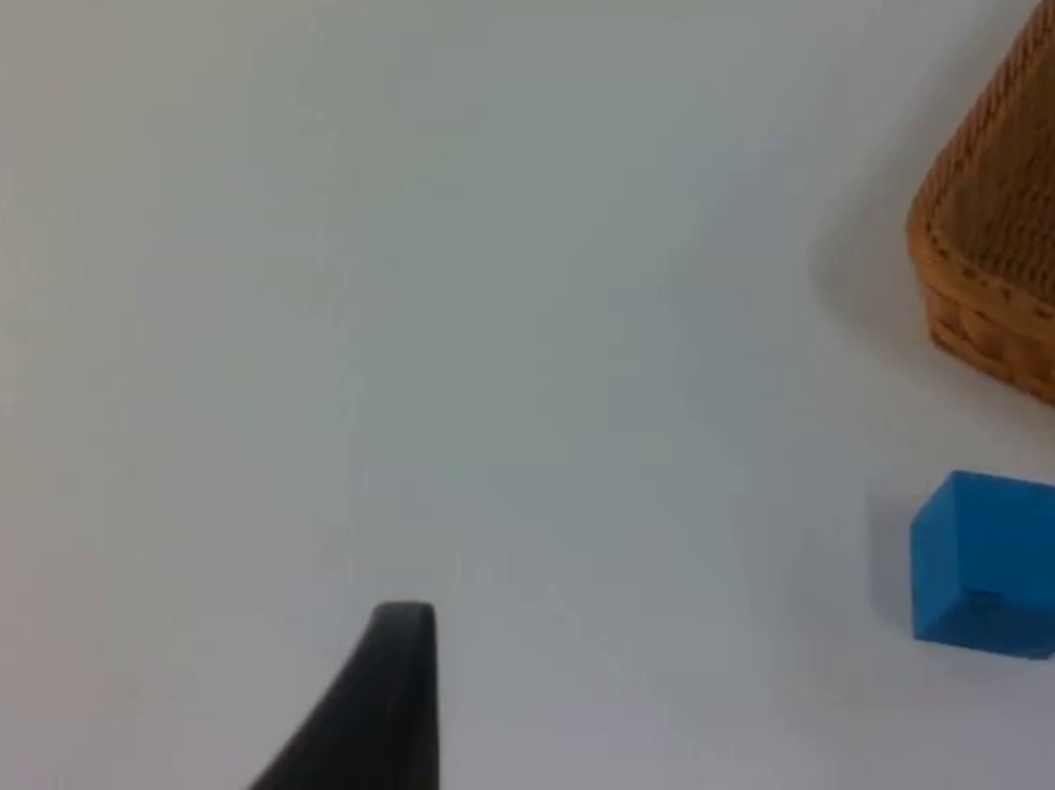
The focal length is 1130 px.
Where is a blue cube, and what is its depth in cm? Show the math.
Location: (981, 560)
Endpoints: (981, 473), (981, 649)
Size in pixels = 649 - 473 = 176 px
Physical size ~ 6.6 cm
Depth = focal length * physical size / size in pixels = 1130 * 6.6 / 176 = 42.4 cm
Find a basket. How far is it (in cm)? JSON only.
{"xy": [998, 245], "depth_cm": 51.9}
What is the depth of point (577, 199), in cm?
54.5
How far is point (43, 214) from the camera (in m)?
0.532
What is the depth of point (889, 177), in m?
0.556
